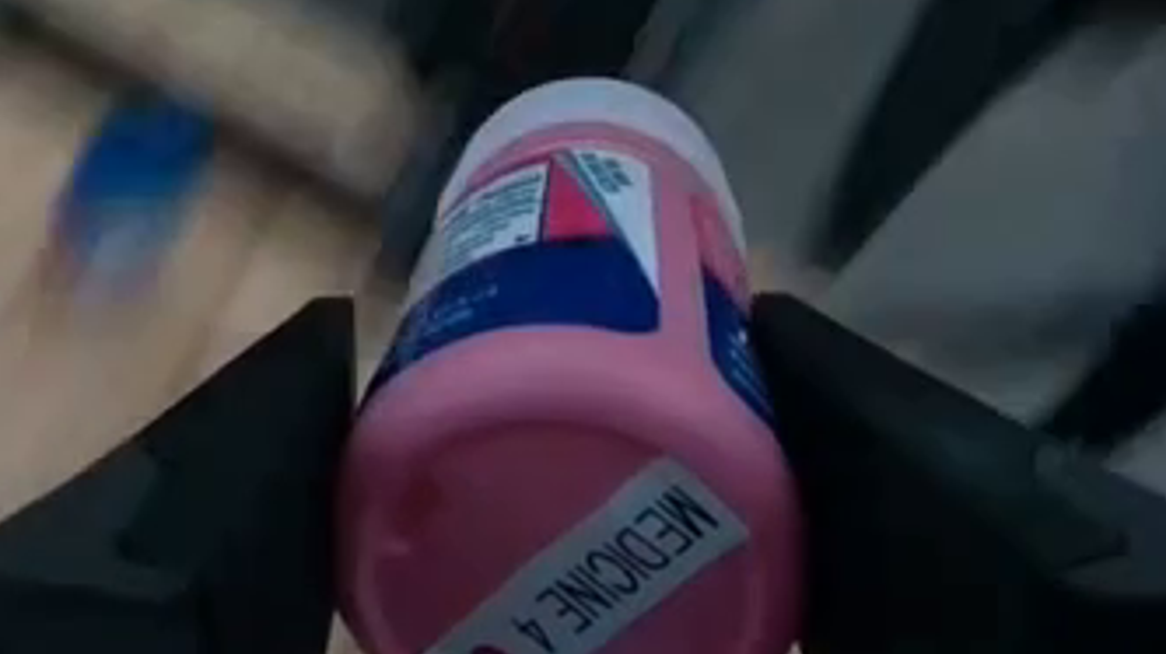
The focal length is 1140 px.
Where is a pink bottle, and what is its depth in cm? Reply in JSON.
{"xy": [565, 505], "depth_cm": 7.9}
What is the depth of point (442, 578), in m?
0.082
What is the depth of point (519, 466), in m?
0.078
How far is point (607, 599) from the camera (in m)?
0.081
